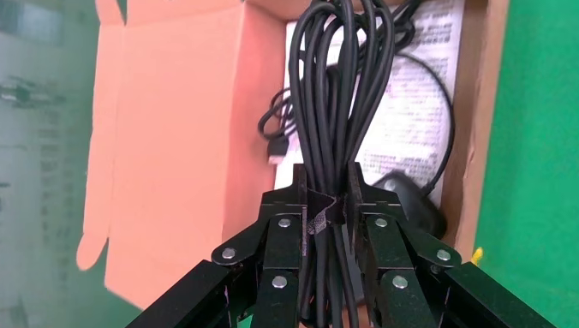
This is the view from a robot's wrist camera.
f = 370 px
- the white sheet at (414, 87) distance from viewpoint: 23.5cm.
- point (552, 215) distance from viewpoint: 18.8cm.
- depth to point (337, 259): 15.6cm.
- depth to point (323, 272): 15.3cm.
